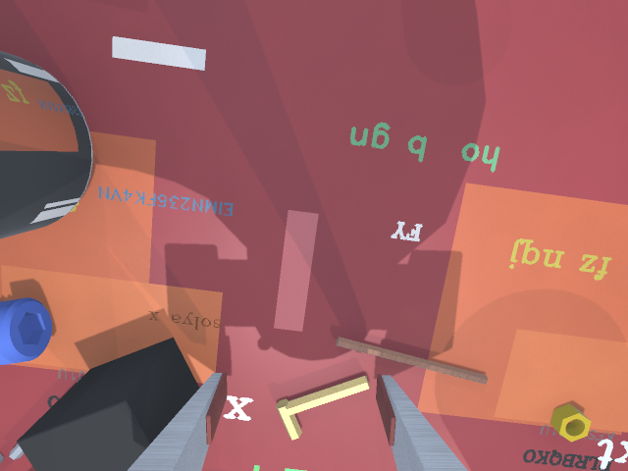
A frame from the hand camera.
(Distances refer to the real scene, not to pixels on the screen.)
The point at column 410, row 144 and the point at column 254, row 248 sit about 75 mm from each other.
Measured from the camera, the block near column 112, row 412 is 124 mm away.
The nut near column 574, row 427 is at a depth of 174 mm.
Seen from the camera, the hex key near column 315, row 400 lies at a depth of 167 mm.
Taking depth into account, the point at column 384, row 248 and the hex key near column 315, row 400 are 73 mm apart.
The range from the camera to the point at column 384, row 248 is 159 mm.
